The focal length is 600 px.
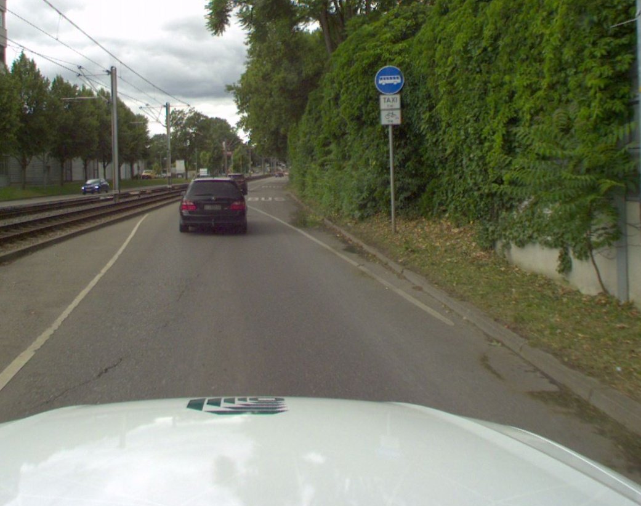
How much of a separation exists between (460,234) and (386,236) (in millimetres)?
1734

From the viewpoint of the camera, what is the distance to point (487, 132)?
853 centimetres

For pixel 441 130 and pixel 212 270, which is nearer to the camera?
pixel 212 270

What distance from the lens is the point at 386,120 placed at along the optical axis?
12.8 m

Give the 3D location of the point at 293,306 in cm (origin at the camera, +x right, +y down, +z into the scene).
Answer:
(-36, 59, 699)

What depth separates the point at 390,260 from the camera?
10.2 m

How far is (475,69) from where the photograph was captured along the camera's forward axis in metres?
8.64

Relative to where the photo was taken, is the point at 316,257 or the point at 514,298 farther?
the point at 316,257

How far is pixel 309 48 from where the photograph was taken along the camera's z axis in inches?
1314

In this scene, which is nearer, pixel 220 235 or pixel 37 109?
pixel 220 235

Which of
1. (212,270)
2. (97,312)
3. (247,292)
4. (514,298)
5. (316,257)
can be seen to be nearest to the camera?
(97,312)

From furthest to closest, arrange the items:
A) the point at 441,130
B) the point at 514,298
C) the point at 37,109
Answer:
1. the point at 37,109
2. the point at 441,130
3. the point at 514,298

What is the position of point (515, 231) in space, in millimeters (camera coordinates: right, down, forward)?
(2555, -338, 8666)

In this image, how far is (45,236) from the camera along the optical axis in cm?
1304

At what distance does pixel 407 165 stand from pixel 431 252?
4.59 m

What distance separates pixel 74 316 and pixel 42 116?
52946 millimetres

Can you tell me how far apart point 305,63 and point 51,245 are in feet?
78.3

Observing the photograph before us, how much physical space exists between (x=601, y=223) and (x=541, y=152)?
98 centimetres

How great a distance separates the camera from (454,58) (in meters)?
8.80

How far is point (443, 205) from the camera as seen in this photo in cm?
1304

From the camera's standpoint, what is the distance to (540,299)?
22.6 ft

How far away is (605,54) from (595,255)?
2147 mm

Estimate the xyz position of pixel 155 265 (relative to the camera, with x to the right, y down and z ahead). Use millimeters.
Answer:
(-2853, 208, 9974)
